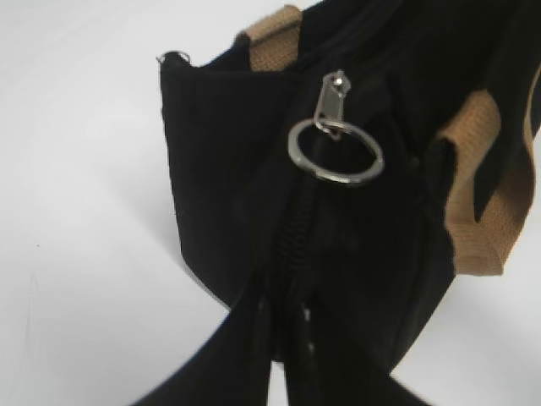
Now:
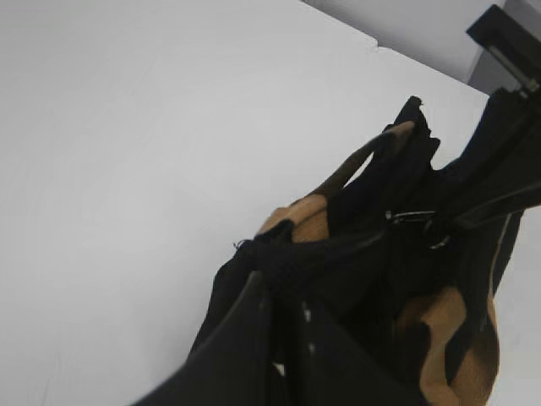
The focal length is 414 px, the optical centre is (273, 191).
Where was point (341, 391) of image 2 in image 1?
on the gripper
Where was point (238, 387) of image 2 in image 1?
on the gripper
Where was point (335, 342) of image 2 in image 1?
on the gripper
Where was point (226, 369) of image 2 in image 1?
on the gripper
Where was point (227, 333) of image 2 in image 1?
on the gripper
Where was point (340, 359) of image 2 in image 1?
on the gripper
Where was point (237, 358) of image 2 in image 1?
on the gripper
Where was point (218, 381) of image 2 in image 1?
on the gripper
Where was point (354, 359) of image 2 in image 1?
on the gripper
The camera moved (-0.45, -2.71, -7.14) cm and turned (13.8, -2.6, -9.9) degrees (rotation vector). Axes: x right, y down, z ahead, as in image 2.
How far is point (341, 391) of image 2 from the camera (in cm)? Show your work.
Same point in image 1: it moves with the camera, so can't triangulate
Estimated depth: about 6.5 cm
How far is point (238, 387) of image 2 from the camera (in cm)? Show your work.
Same point in image 1: it moves with the camera, so can't triangulate
Estimated depth: about 6.5 cm
